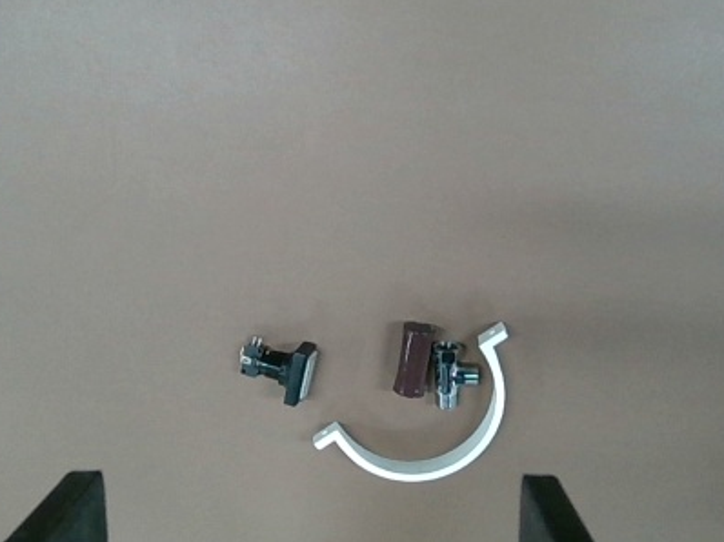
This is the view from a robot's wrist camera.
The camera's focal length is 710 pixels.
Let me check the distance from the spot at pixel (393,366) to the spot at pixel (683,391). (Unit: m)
0.261 m.
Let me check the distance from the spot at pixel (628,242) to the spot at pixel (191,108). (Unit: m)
0.390 m.
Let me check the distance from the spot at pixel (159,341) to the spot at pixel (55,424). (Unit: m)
0.133 m.
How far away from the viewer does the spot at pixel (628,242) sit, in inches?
23.9 in.
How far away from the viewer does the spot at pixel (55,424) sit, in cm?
66.1 cm.
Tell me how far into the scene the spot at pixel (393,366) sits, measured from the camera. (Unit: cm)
63.9 cm.
